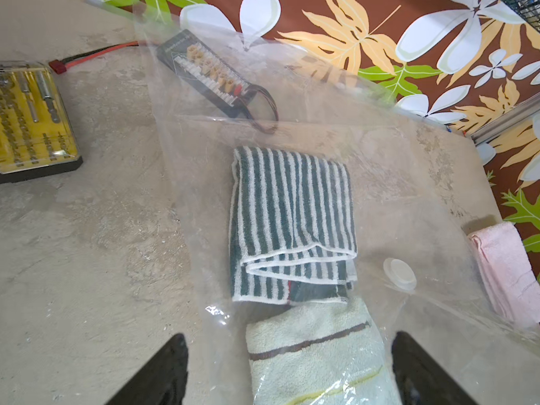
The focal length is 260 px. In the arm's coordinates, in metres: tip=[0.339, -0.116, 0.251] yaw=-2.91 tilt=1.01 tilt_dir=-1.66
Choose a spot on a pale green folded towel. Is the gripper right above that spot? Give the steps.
Pale green folded towel: pixel (311, 358)
Where the gripper would land: (196, 343)
Error right in the image ≈ 0.122 m
Error up in the image ≈ -0.015 m
Image right, in the arm's axes = (cos(yaw), sin(yaw)) = (cos(-2.91), sin(-2.91)) = (-0.973, -0.230)
Image up, in the arm's axes = (-sin(yaw), cos(yaw)) = (0.230, -0.973)
Move = error right · image right + error up · image up = 0.122 · (-0.973, -0.230) + (-0.015) · (0.230, -0.973) = (-0.122, -0.013) m
Target = tip + move = (0.339, -0.116) + (-0.122, -0.013) = (0.217, -0.129) m
Distance to move = √((-0.122)² + (-0.013)²) = 0.123 m
Lined up (within 0.02 m)? 0.123 ≥ 0.02, so no
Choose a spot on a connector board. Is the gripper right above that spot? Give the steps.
Connector board: pixel (209, 76)
Where the gripper would land: (196, 343)
Error right in the image ≈ -0.037 m (as if seen from straight overhead; perspective puts the point's pixel right of the landing spot)
Error up in the image ≈ 0.340 m
Image right, in the arm's axes = (cos(yaw), sin(yaw)) = (cos(-2.91), sin(-2.91)) = (-0.973, -0.230)
Image up, in the arm's axes = (-sin(yaw), cos(yaw)) = (0.230, -0.973)
Move = error right · image right + error up · image up = -0.037 · (-0.973, -0.230) + 0.340 · (0.230, -0.973) = (0.114, -0.322) m
Target = tip + move = (0.339, -0.116) + (0.114, -0.322) = (0.453, -0.438) m
Distance to move = √(0.114² + (-0.322)²) = 0.342 m
Lined up (within 0.02 m)? 0.342 ≥ 0.02, so no
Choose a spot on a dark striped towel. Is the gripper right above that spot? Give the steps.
Dark striped towel: pixel (288, 211)
Where the gripper would land: (196, 343)
Error right in the image ≈ 0.086 m
Error up in the image ≈ 0.144 m
Image right, in the arm's axes = (cos(yaw), sin(yaw)) = (cos(-2.91), sin(-2.91)) = (-0.973, -0.230)
Image up, in the arm's axes = (-sin(yaw), cos(yaw)) = (0.230, -0.973)
Move = error right · image right + error up · image up = 0.086 · (-0.973, -0.230) + 0.144 · (0.230, -0.973) = (-0.051, -0.160) m
Target = tip + move = (0.339, -0.116) + (-0.051, -0.160) = (0.288, -0.276) m
Distance to move = √((-0.051)² + (-0.160)²) = 0.168 m
Lined up (within 0.02 m)? 0.168 ≥ 0.02, so no
